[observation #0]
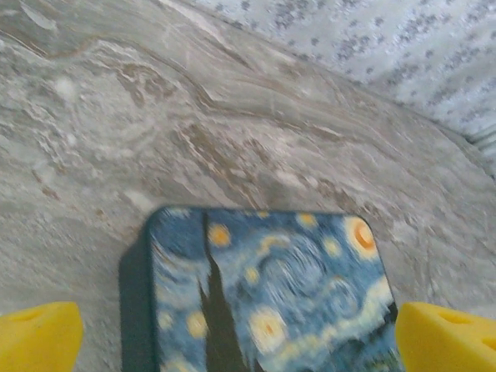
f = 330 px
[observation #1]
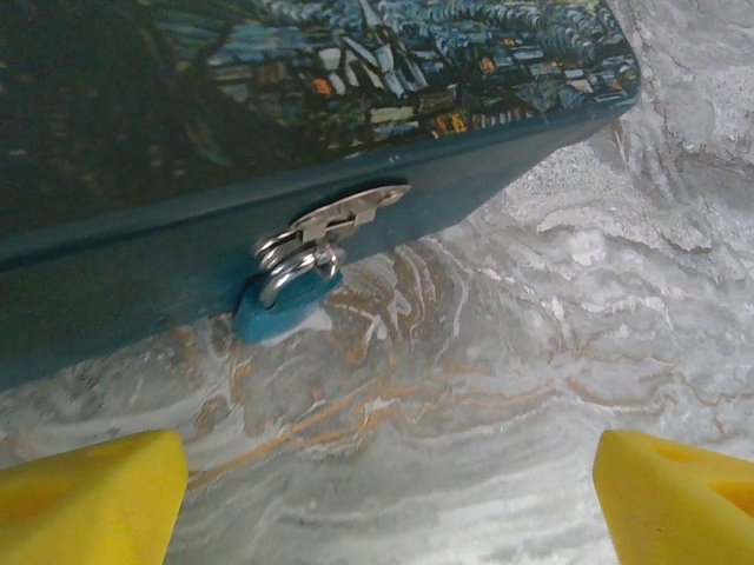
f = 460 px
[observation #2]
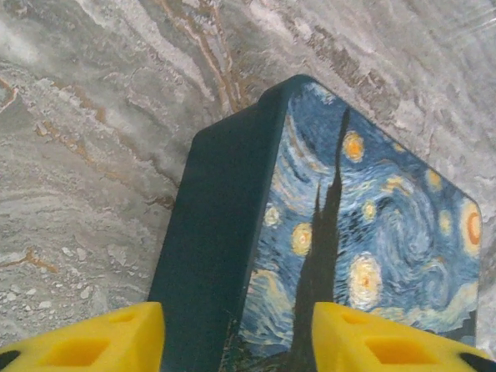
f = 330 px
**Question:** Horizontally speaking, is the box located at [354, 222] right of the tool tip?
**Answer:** Yes.

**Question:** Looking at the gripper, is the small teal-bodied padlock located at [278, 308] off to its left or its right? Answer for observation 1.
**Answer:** Left.

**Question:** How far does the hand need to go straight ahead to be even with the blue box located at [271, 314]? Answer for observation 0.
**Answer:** 6.3 cm.

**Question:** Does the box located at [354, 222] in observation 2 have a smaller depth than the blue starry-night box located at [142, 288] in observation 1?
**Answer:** No.

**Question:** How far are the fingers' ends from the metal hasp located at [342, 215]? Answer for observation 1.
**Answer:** 4.9 cm.

